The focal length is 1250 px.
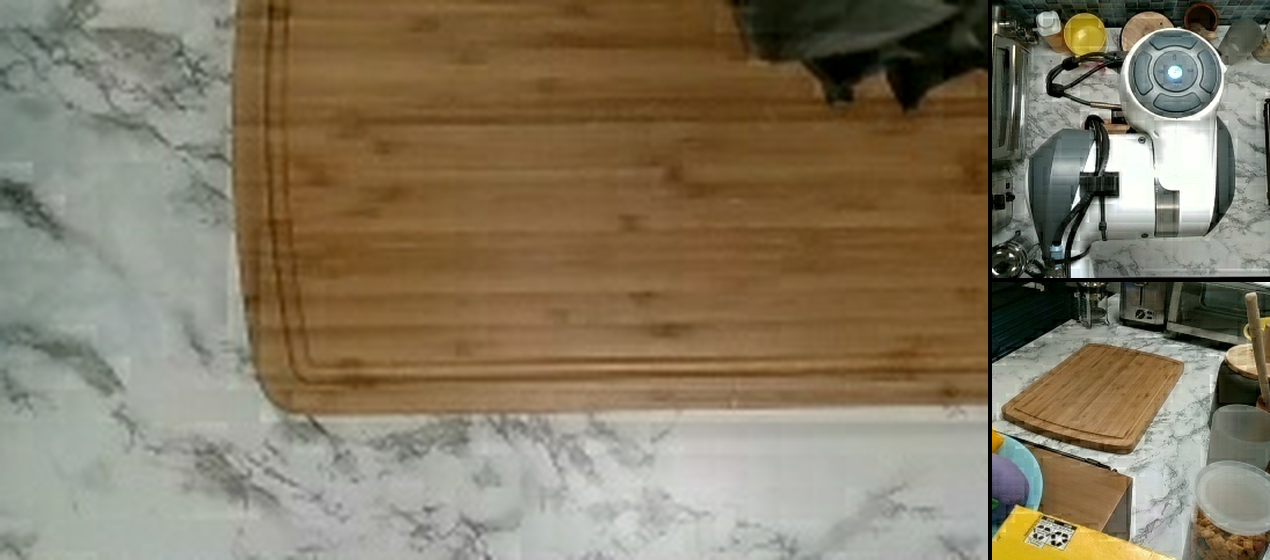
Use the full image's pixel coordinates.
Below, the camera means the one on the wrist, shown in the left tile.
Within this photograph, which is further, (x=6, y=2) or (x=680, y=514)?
(x=6, y=2)

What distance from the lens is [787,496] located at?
574 millimetres

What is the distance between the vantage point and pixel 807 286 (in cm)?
56.7

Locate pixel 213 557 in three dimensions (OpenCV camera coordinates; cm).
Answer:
(-12.9, 12.9, 60.0)

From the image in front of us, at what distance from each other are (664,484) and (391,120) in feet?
0.700

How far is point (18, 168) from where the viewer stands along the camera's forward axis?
0.635 metres

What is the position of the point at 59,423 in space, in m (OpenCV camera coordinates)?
(-0.201, 0.068, 0.617)

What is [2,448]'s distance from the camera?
2.029 ft

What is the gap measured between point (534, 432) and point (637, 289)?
0.083 metres

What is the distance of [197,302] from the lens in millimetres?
617

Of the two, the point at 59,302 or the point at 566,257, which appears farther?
the point at 59,302

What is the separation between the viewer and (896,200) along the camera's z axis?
0.567 meters

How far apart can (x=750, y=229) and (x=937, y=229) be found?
0.286 ft

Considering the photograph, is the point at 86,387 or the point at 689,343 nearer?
the point at 689,343

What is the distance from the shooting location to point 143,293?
0.620 meters

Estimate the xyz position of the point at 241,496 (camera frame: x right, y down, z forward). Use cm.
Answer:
(-11.6, 10.2, 60.2)

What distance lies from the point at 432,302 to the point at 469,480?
0.281 feet

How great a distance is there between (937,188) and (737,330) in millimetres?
115

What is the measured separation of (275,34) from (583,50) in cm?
14.5

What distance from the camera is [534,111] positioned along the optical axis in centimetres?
59.1

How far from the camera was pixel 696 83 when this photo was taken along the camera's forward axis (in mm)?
585
